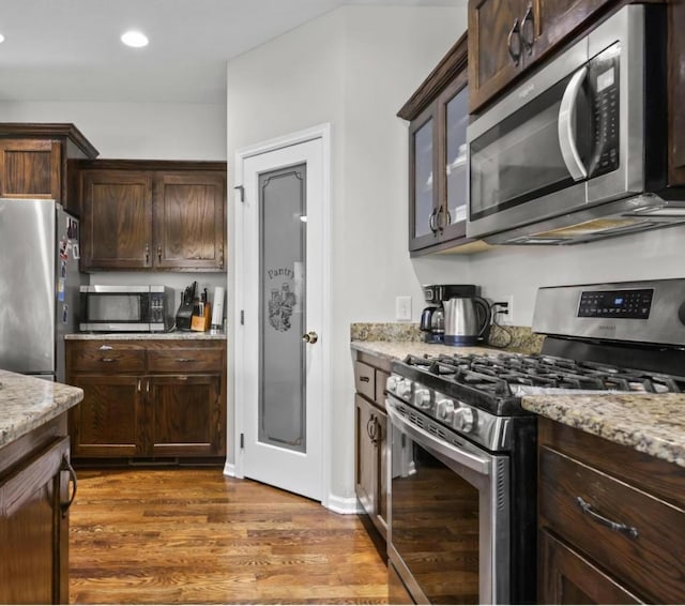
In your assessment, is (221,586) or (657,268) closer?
(657,268)

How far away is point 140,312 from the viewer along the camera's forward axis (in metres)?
4.08

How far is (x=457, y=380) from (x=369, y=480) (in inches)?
53.4

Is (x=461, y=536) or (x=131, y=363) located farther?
(x=131, y=363)

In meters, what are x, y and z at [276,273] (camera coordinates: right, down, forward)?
(-0.39, -0.17, 3.40)

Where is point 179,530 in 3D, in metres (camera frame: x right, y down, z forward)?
(-0.77, 1.08, 2.72)

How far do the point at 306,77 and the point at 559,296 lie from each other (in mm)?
2012

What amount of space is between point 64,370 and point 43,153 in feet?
4.81

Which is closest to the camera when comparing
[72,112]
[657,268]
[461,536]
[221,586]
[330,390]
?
[461,536]

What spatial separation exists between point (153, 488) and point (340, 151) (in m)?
2.23

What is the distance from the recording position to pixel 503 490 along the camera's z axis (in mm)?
1155

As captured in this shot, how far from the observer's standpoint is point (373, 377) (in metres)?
2.60

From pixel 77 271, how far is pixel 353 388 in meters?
2.30

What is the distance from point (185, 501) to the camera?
3148 millimetres

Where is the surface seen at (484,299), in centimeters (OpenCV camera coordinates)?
(67, -2, 271)

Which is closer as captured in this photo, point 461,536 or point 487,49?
point 461,536

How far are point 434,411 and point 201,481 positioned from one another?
248cm

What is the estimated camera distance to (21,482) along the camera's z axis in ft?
3.70

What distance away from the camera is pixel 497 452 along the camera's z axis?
1.16 meters

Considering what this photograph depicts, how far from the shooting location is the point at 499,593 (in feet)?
3.80

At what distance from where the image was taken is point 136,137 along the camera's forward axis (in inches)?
180

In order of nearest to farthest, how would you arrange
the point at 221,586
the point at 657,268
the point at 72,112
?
the point at 657,268 < the point at 221,586 < the point at 72,112

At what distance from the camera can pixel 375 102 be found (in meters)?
3.07
